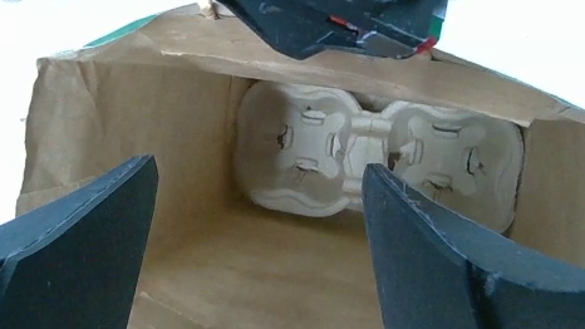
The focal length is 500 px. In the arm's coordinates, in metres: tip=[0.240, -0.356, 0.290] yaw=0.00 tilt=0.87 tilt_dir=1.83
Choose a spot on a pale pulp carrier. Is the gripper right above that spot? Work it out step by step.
Pale pulp carrier: pixel (377, 152)
Going straight down, the gripper lands at: (362, 121)
Gap right in the image ≈ 0.012 m
Gap up in the image ≈ -0.023 m
Image right, in the arm's axes = (cos(yaw), sin(yaw)) = (cos(0.00), sin(0.00)) = (1.000, 0.000)
Image up, in the arm's axes = (-sin(yaw), cos(yaw)) = (0.000, 1.000)
Move = gap right × image right + gap up × image up = 0.012 × (1.000, 0.000) + (-0.023) × (0.000, 1.000) = (0.012, -0.023) m
Target = tip + move = (0.240, -0.356) + (0.012, -0.023) = (0.252, -0.379) m
Distance to move = √(0.012² + (-0.023)²) = 0.026 m
Lined up (within 0.02 m)? 0.026 ≥ 0.02, so no
